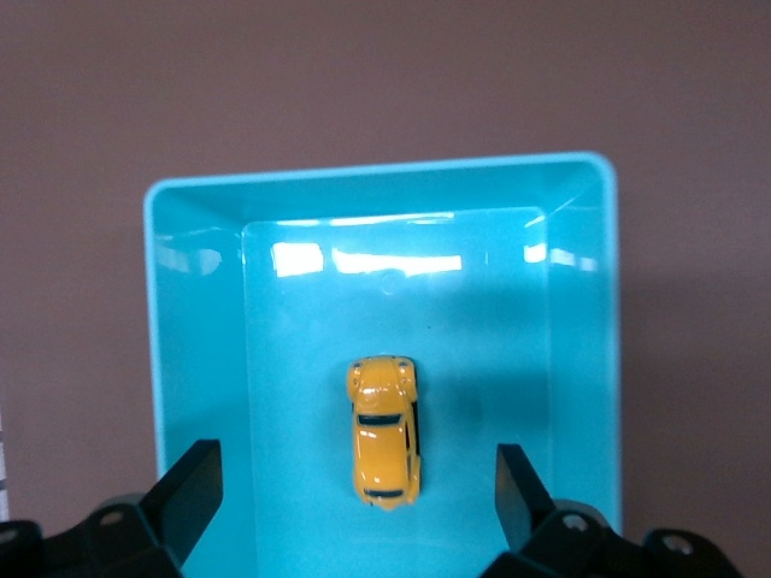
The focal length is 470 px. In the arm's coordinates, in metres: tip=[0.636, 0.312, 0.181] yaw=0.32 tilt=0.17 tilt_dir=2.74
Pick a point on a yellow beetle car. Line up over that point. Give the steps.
Yellow beetle car: pixel (381, 382)
Where the gripper would land: (403, 390)
Error right in the picture ≈ -0.015 m
Error up in the picture ≈ 0.005 m
Picture right, in the arm's axes = (cos(yaw), sin(yaw)) = (cos(0.32), sin(0.32)) = (0.949, 0.315)
Picture up, in the arm's axes = (-sin(yaw), cos(yaw)) = (-0.315, 0.949)
Move = error right · picture right + error up · picture up = -0.015 · (0.949, 0.315) + 0.005 · (-0.315, 0.949) = (-0.016, 0.000) m
Target = tip + move = (0.636, 0.312) + (-0.016, 0.000) = (0.620, 0.312) m
Distance to move = √((-0.016)² + 0.000²) = 0.016 m
Lined up before the move (within 0.02 m)? 0.016 < 0.02, so yes
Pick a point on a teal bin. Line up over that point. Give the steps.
Teal bin: pixel (472, 267)
Where the gripper would land: (403, 390)
Error right in the picture ≈ 0.050 m
Error up in the picture ≈ 0.083 m
Picture right, in the arm's axes = (cos(yaw), sin(yaw)) = (cos(0.32), sin(0.32)) = (0.949, 0.315)
Picture up, in the arm's axes = (-sin(yaw), cos(yaw)) = (-0.315, 0.949)
Move = error right · picture right + error up · picture up = 0.050 · (0.949, 0.315) + 0.083 · (-0.315, 0.949) = (0.021, 0.095) m
Target = tip + move = (0.636, 0.312) + (0.021, 0.095) = (0.657, 0.407) m
Distance to move = √(0.021² + 0.095²) = 0.097 m
Lined up before the move (within 0.02 m)? 0.097 ≥ 0.02, so no
